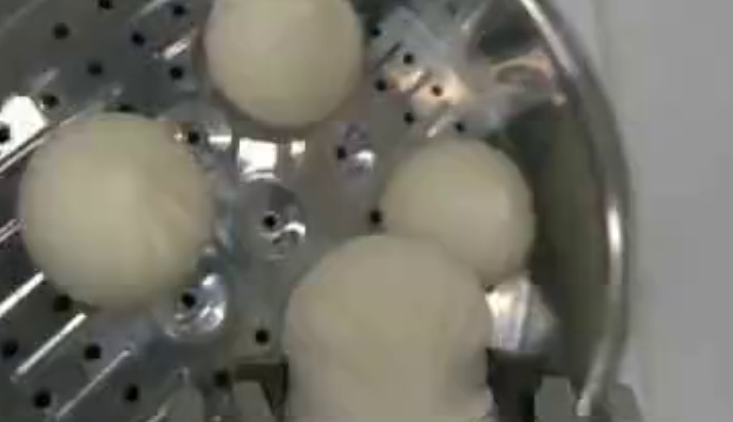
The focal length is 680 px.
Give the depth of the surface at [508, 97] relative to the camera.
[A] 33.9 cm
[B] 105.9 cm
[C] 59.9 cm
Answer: [A]
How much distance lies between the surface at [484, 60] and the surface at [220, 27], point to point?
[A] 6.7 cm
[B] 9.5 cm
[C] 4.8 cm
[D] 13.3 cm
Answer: [D]
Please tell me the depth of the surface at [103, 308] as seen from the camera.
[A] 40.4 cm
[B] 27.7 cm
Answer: [B]
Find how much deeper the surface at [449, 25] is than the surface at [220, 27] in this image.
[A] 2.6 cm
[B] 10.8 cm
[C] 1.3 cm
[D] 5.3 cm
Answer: [D]
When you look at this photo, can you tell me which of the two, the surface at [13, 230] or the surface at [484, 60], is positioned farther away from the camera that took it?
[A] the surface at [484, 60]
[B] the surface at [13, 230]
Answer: [A]
